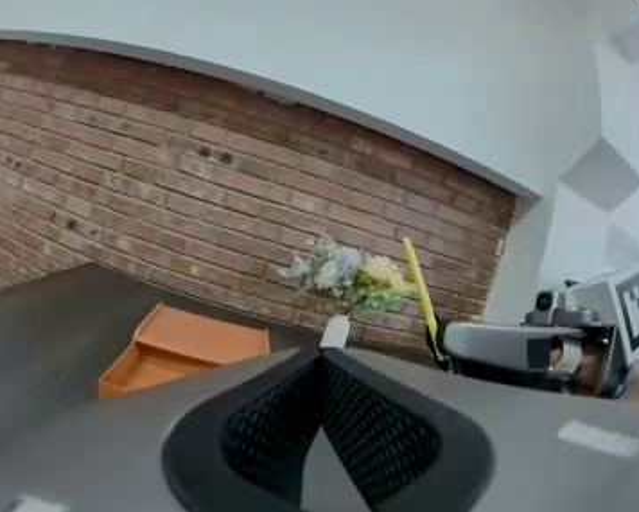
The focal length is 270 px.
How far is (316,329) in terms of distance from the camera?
895 millimetres

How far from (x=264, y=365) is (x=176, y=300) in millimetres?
773

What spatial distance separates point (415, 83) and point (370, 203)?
1.303 feet

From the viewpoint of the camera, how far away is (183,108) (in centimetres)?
71.4

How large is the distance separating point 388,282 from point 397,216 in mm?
299

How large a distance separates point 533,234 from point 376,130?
27.12 inches

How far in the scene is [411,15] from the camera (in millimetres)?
629

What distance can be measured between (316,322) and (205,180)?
0.574 meters

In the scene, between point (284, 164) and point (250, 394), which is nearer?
point (250, 394)

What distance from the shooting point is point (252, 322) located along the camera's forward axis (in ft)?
2.668

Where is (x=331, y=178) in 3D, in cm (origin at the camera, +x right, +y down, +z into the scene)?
(3.7, -24.2, 82.3)

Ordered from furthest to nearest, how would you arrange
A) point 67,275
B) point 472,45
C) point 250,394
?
point 472,45, point 67,275, point 250,394

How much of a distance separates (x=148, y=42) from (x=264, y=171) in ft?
1.716

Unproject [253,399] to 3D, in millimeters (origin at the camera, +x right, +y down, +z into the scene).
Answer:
(-18, 41, 73)

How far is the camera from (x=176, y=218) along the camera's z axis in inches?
30.32

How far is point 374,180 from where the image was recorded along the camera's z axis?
33.28 inches

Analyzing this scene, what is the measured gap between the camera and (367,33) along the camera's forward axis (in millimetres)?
626

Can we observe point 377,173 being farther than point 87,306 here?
Yes

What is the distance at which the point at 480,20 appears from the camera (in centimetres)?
65.4

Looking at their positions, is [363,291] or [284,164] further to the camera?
[284,164]

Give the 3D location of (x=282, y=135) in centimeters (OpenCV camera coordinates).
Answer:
(-11.4, -37.0, 77.7)

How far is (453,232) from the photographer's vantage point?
0.921 meters

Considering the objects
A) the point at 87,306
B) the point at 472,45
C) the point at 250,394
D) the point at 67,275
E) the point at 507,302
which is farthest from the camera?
the point at 507,302
